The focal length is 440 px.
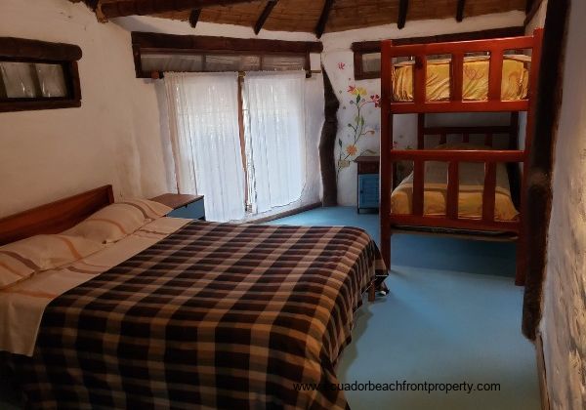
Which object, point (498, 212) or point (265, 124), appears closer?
point (498, 212)

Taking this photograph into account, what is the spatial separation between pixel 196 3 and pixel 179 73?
1096 mm

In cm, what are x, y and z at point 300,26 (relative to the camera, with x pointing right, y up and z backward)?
(8, 202, -501)

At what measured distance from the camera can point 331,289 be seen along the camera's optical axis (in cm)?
205

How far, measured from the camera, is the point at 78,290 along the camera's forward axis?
2141 mm

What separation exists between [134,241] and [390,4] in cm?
370

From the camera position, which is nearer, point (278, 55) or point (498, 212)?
point (498, 212)

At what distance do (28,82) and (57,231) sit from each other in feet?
3.18

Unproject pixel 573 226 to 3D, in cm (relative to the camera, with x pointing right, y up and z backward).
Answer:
(97, -8, -153)

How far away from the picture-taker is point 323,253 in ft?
8.15

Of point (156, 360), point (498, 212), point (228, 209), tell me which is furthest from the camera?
point (228, 209)

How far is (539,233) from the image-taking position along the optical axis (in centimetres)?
223

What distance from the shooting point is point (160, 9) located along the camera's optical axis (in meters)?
3.04

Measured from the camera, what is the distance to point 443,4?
4.66m

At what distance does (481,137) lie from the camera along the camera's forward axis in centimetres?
491

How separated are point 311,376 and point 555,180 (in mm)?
1451

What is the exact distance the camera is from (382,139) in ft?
11.0

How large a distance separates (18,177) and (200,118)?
1.78 meters

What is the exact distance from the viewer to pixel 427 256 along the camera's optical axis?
382cm

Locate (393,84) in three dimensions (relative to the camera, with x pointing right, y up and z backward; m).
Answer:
(0.73, 0.88, -3.24)

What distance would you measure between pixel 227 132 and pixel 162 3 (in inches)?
61.7

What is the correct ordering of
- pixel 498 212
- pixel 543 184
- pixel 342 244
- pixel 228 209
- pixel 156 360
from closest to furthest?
pixel 156 360 < pixel 543 184 < pixel 342 244 < pixel 498 212 < pixel 228 209

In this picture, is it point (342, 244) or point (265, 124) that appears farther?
point (265, 124)
